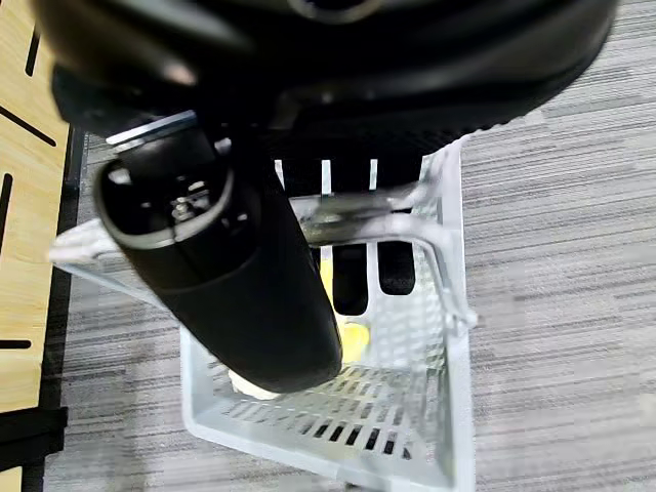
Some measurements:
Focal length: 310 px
Query: What distance is the point at x=562, y=224 from the camera at? Measure in mm. Leave out the unit.
Result: 595
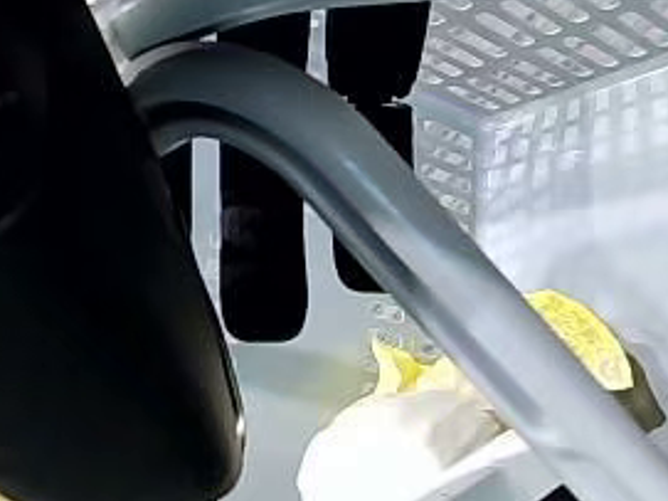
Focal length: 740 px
Query: What distance is the point at x=92, y=373 from the camera at? Measure in mm. Leave out the unit.
Result: 63
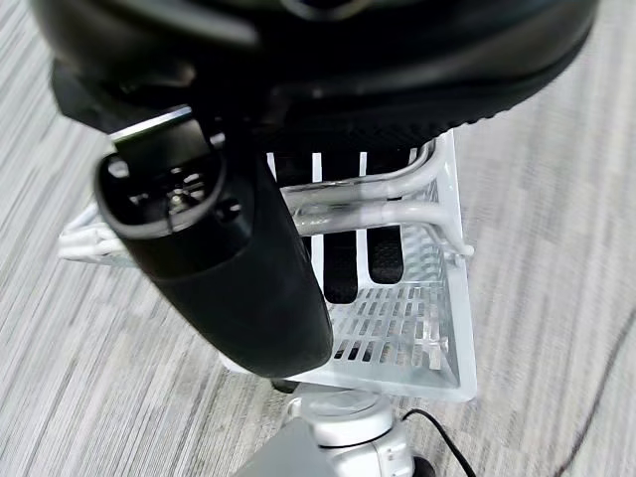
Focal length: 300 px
Query: What distance is the point at x=591, y=448 from the camera at? Measure in mm. Leave out the unit.
Result: 495
